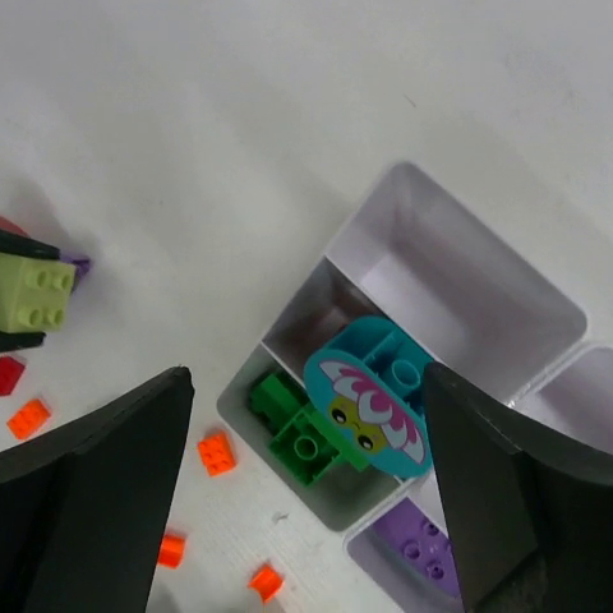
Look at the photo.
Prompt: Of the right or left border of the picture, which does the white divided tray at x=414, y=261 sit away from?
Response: left

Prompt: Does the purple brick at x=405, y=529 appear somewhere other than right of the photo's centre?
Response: no

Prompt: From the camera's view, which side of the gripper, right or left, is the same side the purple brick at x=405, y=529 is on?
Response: right

